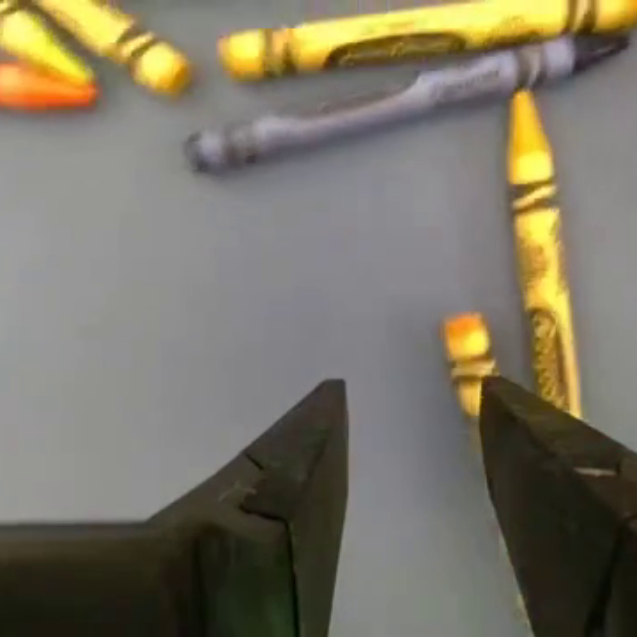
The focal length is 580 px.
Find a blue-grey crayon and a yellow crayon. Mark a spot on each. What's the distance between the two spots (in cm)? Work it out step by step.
Blue-grey crayon: at (512, 69), depth: about 11.4 cm
Yellow crayon: at (112, 34), depth: about 11.3 cm
Difference across the image: about 7.9 cm
Depth difference = 11.4 - 11.3 = 0.1 cm
Straight-line distance = sqrt(difference across the image^2 + depth difference^2) = sqrt(7.9^2 + 0.1^2) = 7.9 cm
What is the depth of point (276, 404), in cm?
12.9
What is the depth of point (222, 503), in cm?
6.3
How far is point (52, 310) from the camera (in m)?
0.127
